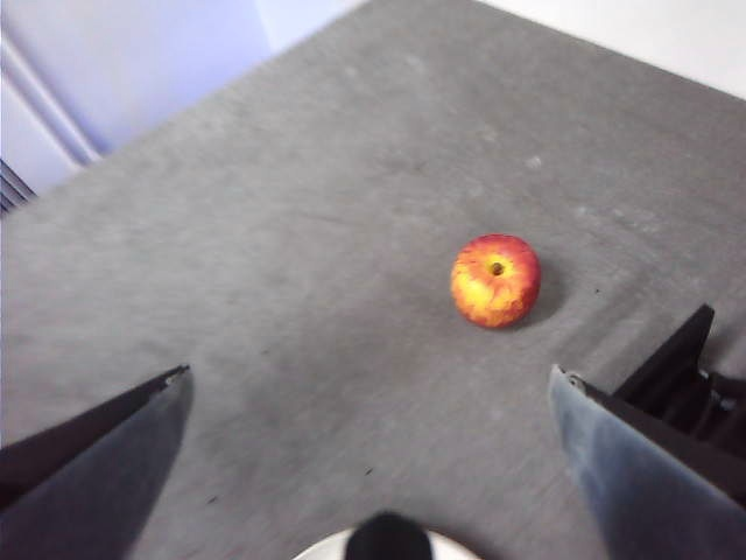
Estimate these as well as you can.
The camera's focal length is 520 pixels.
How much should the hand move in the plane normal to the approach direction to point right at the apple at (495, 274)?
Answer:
The alignment correction needed for the apple at (495, 274) in the gripper frame is 3.4 in right and 2.7 in down.
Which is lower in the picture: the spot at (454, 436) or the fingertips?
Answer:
The spot at (454, 436) is lower in the picture.
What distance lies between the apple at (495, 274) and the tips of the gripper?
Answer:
Right now, the apple at (495, 274) is 10.9 in from the gripper tips.
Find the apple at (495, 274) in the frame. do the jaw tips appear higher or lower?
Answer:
In the frame, the jaw tips appear lower than the apple at (495, 274).
